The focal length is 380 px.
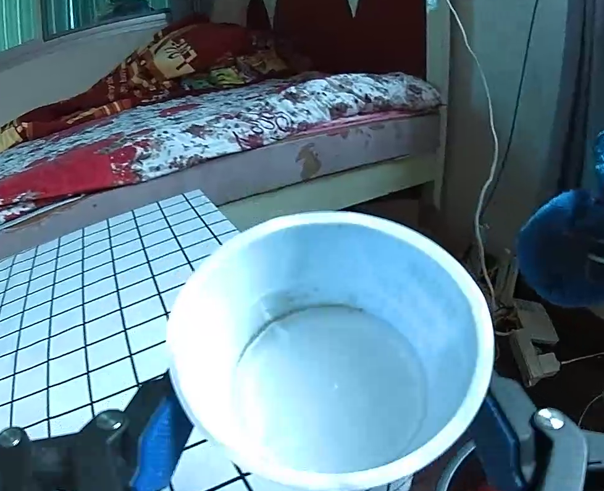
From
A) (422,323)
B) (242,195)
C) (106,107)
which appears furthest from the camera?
(106,107)

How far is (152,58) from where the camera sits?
1.403m

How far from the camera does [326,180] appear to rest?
2.762ft

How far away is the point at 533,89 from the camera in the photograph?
705 millimetres

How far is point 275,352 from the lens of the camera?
129 mm

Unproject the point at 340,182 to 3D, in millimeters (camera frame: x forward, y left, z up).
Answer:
(869, -89, 147)

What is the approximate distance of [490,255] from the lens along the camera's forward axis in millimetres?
982

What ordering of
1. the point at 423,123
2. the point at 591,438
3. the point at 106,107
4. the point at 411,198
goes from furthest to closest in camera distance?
the point at 106,107 > the point at 411,198 > the point at 423,123 > the point at 591,438

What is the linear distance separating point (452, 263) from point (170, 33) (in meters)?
1.797

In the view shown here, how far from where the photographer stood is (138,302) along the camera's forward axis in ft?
1.190

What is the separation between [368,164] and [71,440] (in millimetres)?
878

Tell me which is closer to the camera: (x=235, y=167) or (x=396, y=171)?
(x=235, y=167)

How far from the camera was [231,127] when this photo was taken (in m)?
0.705

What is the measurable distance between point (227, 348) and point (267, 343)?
0.018m

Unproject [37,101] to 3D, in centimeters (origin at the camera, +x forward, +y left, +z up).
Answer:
(148.9, 136.8, 72.5)

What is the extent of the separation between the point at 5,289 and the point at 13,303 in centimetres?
5.7

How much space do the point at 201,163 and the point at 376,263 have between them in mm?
609

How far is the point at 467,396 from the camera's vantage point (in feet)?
0.257

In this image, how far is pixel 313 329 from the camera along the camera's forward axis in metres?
0.133

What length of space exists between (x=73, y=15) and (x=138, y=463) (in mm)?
2523

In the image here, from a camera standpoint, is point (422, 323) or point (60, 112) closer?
point (422, 323)

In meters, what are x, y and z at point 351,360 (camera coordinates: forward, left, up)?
(0.126, -0.017, -0.040)

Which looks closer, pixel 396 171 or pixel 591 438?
pixel 591 438
